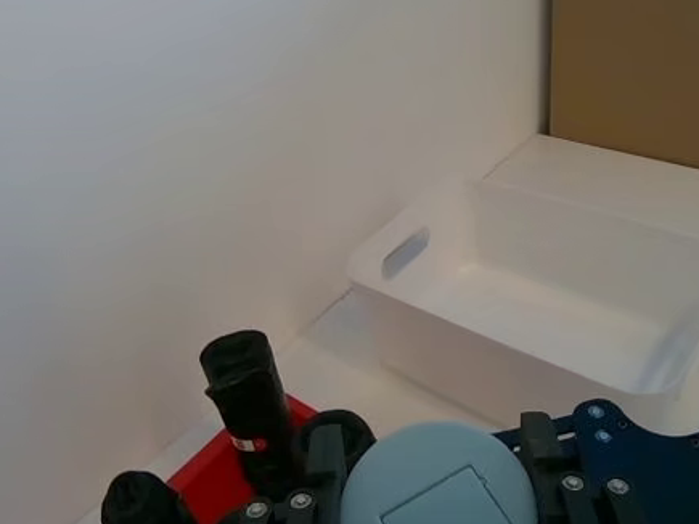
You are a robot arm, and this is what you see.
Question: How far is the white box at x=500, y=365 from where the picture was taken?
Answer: 0.488 metres

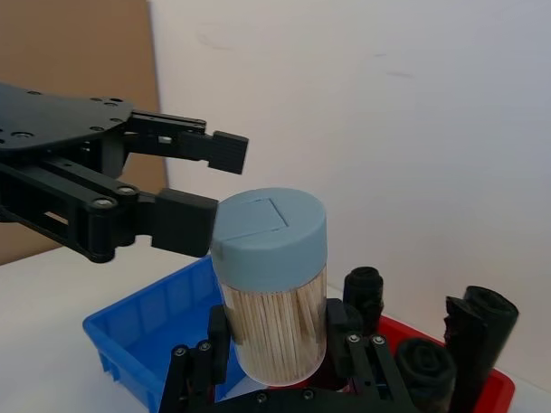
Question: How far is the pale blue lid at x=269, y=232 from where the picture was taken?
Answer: 0.126 metres

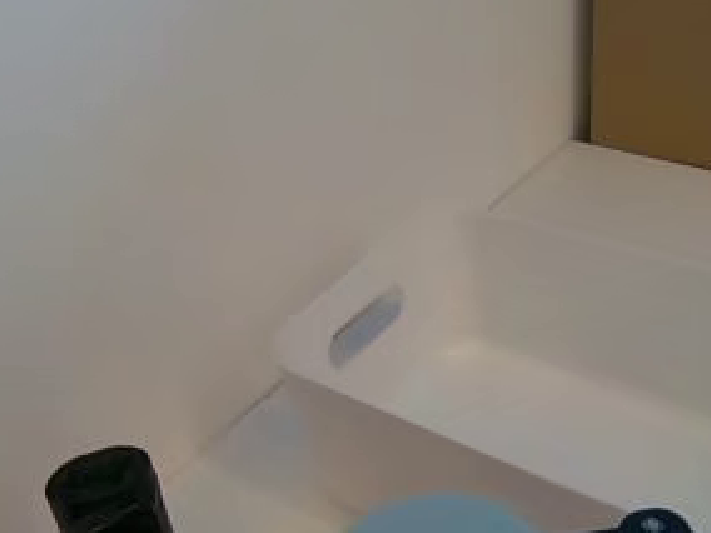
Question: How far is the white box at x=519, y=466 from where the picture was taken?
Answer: 0.468 metres

